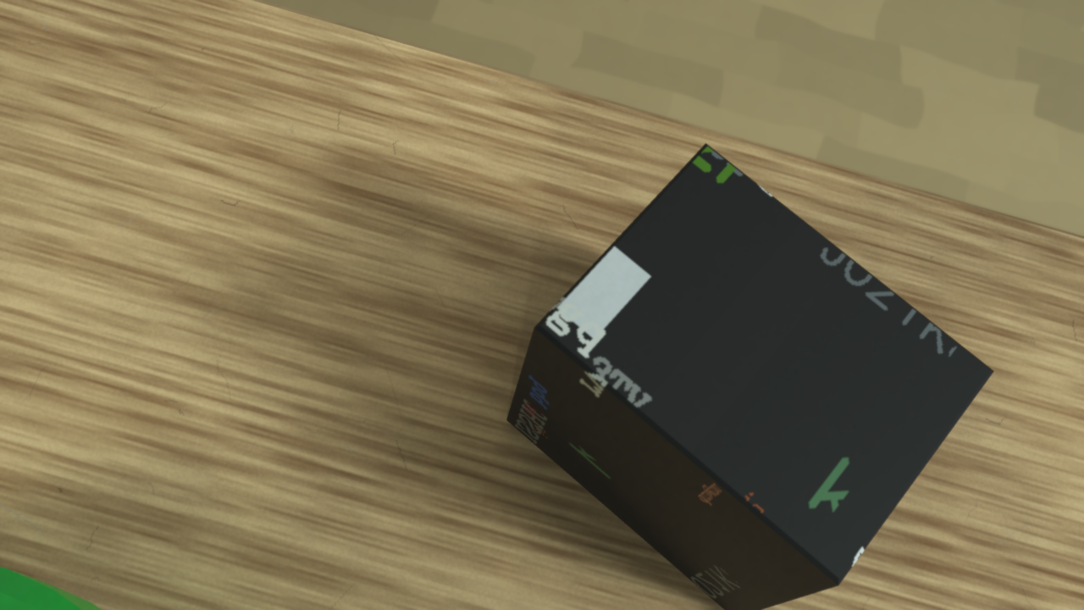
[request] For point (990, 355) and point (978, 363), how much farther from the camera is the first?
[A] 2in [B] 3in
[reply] B
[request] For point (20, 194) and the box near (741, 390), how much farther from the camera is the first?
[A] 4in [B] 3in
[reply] B
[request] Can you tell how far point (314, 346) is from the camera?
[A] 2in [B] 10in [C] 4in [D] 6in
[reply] B
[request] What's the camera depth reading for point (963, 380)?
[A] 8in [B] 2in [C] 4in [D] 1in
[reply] A
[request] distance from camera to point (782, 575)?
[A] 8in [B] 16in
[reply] A
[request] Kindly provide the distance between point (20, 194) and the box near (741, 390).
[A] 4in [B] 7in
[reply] B
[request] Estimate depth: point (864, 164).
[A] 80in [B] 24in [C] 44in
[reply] C
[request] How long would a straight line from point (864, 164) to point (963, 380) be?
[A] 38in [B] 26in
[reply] A
